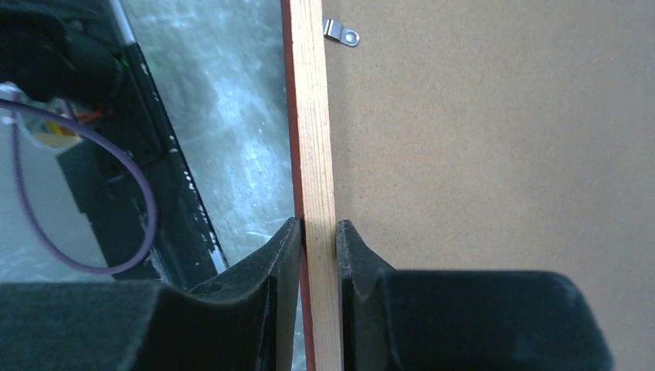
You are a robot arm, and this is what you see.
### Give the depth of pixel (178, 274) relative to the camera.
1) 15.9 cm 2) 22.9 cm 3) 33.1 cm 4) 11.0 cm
3)

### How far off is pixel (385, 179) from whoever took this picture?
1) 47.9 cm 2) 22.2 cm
2)

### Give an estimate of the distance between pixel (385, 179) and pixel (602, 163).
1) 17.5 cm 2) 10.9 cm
1)

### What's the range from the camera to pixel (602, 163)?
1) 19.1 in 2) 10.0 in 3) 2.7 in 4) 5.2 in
2)

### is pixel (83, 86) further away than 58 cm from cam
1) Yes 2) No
2)

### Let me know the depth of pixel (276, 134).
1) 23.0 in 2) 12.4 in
2)

